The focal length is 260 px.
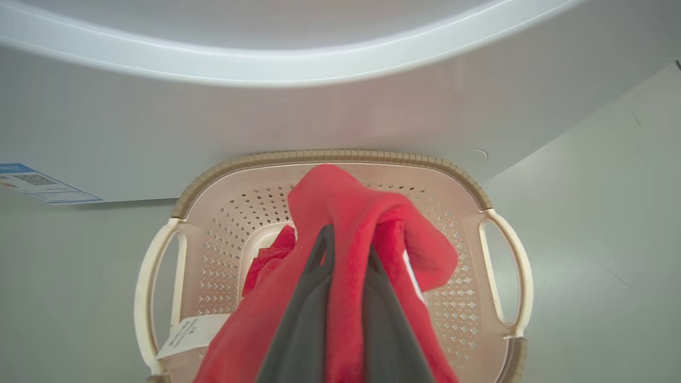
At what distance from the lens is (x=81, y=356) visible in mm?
230

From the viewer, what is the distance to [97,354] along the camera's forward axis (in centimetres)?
23.5

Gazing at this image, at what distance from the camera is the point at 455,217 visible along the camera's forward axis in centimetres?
22.9

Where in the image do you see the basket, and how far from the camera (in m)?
(329, 156), 0.234 m

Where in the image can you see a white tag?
(188, 330)

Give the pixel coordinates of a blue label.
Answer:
(31, 184)

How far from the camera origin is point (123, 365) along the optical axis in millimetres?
241
